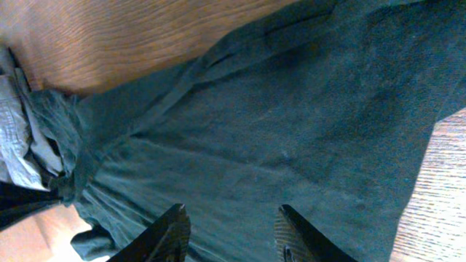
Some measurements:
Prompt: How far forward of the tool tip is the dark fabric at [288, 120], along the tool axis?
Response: 7.2 cm

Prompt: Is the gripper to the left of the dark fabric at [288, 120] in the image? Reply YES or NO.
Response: YES

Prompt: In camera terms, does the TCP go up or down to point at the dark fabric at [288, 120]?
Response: up

